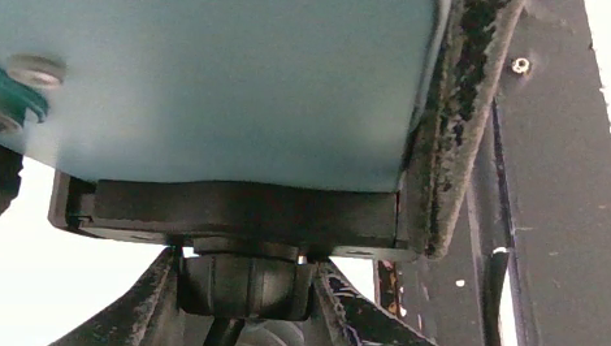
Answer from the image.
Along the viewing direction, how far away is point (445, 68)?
6.9 cm

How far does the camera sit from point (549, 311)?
28.9 cm

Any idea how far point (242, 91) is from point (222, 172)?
3.6 cm

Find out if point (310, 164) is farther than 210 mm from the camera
no

